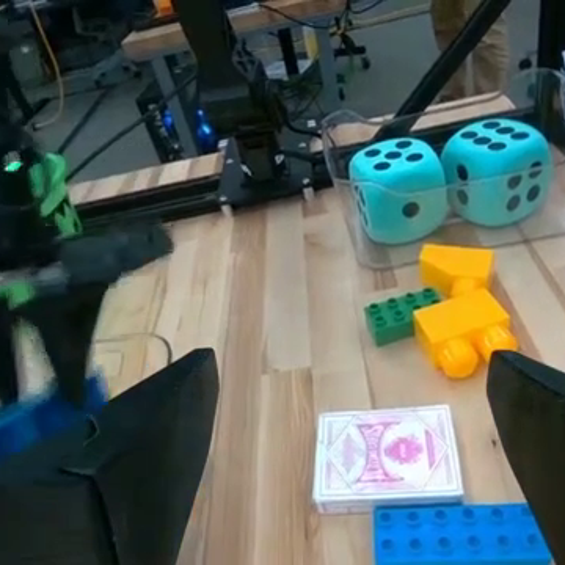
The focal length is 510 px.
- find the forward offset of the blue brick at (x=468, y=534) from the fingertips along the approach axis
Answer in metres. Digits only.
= 0.127
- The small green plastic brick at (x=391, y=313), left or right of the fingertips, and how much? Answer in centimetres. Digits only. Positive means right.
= 5.5
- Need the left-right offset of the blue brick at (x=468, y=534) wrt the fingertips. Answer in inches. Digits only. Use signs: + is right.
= 3.1
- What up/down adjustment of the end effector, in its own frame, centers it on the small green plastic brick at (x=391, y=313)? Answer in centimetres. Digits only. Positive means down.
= 11.1
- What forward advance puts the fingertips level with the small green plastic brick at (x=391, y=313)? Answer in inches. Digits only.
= 11.8
